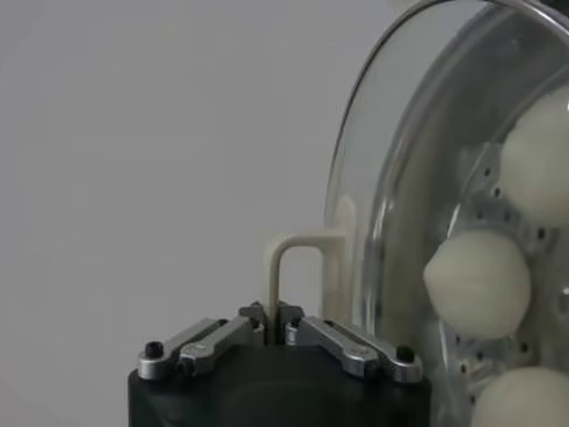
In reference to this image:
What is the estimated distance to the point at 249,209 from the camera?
0.556 m

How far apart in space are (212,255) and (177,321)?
0.110 metres

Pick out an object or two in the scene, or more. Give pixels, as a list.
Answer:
- cover (403, 174)

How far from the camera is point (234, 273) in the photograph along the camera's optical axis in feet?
1.819

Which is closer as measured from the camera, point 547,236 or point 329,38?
point 547,236

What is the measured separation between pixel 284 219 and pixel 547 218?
1.221 feet

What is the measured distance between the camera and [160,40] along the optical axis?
0.529 m

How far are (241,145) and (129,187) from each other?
0.573 ft

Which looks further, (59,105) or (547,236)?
(59,105)

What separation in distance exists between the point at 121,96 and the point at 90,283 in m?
0.274

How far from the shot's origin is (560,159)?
19.9 cm

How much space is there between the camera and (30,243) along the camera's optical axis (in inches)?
20.71

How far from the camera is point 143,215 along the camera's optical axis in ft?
1.778

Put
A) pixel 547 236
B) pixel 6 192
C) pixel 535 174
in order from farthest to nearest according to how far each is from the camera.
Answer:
1. pixel 6 192
2. pixel 547 236
3. pixel 535 174

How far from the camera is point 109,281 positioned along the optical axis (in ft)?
1.767

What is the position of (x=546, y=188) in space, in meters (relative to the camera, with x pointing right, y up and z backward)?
(0.134, 0.013, -0.206)

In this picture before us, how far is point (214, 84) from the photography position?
54.3 cm

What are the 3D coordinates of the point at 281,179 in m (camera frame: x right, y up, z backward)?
(-0.006, 0.050, -0.559)
